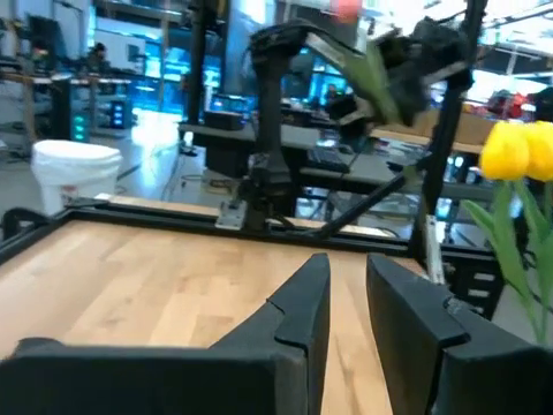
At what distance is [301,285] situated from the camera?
81mm

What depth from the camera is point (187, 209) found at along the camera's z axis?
93.1 cm

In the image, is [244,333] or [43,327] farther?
[43,327]

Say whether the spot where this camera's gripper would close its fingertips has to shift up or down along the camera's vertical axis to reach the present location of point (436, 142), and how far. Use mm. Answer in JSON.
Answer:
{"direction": "up", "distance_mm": 157}

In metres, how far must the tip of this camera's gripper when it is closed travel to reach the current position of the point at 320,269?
0.021

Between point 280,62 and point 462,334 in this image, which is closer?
point 462,334

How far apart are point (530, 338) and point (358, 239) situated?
213.8cm

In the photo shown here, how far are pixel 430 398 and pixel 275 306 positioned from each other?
1.24 inches

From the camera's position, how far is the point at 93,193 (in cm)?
244.5

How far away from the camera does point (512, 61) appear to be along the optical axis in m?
4.730

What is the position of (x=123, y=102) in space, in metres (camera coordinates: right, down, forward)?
(-2.098, -1.461, 5.404)

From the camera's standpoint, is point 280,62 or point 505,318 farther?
point 505,318

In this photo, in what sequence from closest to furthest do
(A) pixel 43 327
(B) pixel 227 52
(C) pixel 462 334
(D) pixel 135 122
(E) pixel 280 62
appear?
(C) pixel 462 334 → (A) pixel 43 327 → (E) pixel 280 62 → (B) pixel 227 52 → (D) pixel 135 122

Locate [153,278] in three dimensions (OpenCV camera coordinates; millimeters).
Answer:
(-194, 114, 618)

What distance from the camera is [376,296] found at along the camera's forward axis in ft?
0.296

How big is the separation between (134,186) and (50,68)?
6.819ft

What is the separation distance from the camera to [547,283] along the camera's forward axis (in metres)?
0.277

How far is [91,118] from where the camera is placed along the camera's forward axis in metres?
5.248

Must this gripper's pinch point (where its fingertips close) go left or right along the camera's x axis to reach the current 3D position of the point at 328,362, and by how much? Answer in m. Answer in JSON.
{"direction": "right", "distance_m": 0.046}

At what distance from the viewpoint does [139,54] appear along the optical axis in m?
5.322

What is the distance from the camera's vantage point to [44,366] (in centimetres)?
3.7

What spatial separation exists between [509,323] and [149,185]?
3354 mm

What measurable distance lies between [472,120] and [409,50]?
2520mm

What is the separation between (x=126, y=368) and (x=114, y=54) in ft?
19.847

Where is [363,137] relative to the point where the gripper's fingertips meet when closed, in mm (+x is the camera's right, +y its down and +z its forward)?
(101, -118, 406)

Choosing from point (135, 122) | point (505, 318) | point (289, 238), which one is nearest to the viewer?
point (289, 238)

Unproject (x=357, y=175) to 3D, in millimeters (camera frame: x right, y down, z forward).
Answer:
(303, -117, 1364)
